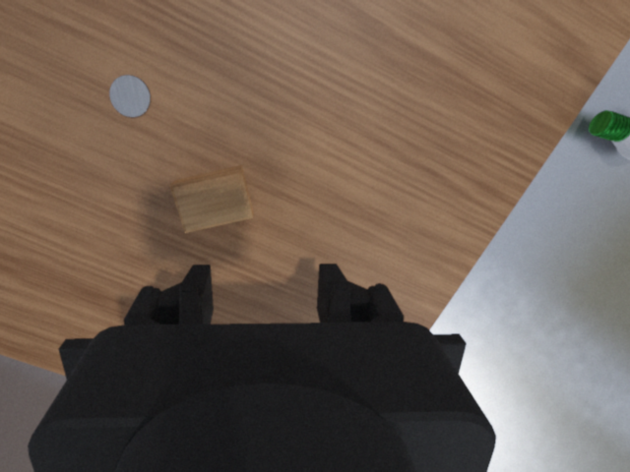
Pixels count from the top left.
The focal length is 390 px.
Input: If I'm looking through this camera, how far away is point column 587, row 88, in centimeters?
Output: around 20.0 cm
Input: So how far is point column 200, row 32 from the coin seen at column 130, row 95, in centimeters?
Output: around 4.2 cm
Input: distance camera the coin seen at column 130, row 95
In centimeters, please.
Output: around 17.0 cm
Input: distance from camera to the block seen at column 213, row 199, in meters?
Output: around 0.178 m
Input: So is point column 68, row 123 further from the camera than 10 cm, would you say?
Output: yes
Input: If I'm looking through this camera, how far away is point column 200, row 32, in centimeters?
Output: around 16.8 cm
